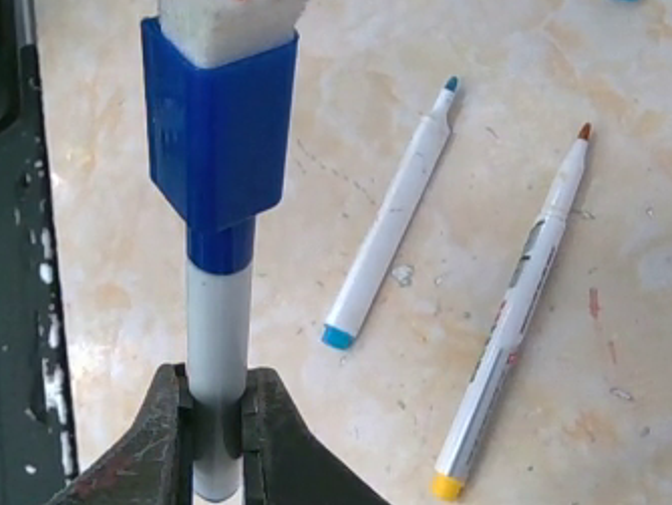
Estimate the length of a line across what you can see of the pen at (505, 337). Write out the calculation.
True size ≈ 13.4 cm
Opposite edges: (440, 498), (590, 131)
Apparent size = √((590 - 440)² + (498 - 131)²) = 396 px
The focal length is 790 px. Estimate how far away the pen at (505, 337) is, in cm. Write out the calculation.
Distance = focal length · true size / apparent size = 790 · 13.4 / 396 = 26.7 cm
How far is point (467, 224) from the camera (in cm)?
28.5
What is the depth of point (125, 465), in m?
0.096
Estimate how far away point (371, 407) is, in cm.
28.6
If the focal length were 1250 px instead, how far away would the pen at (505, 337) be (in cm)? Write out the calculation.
Distance = focal length · true size / apparent size = 1250 · 13.4 / 396 = 42.3 cm
